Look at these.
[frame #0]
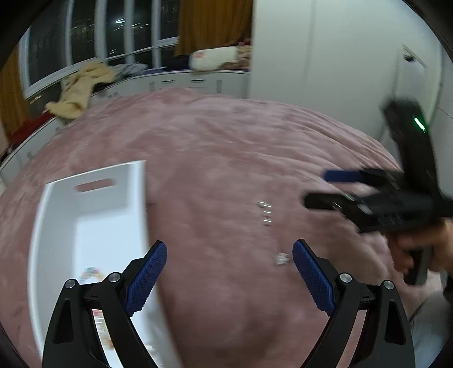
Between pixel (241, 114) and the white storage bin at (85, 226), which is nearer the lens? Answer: The white storage bin at (85, 226)
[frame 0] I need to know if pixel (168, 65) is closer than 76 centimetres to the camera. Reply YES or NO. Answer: NO
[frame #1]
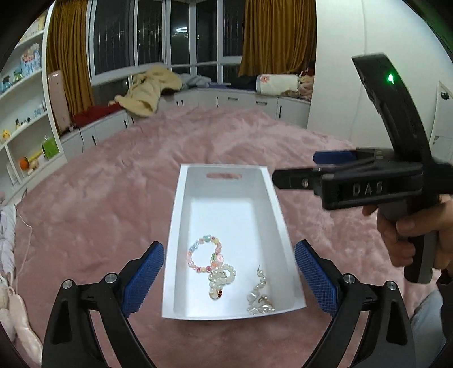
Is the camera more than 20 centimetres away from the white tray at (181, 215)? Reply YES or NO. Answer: YES
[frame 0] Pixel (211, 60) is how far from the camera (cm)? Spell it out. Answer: One hundred twenty-two centimetres
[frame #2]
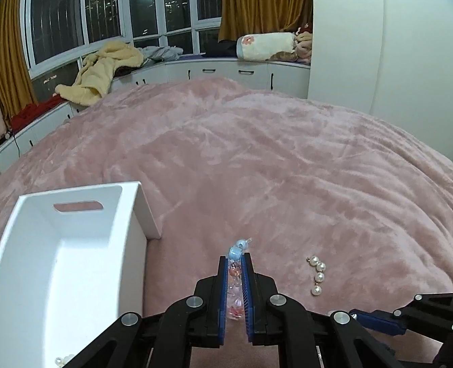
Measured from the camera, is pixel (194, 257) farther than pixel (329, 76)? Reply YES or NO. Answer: NO
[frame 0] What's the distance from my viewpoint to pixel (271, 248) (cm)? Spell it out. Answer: Twenty-six centimetres
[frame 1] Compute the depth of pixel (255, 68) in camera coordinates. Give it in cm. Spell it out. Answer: One hundred eighty-two centimetres
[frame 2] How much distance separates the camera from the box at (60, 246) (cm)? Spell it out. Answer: Twenty-three centimetres
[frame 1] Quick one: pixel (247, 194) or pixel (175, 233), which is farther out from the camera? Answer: Pixel (247, 194)
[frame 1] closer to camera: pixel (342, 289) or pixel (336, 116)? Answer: Pixel (342, 289)
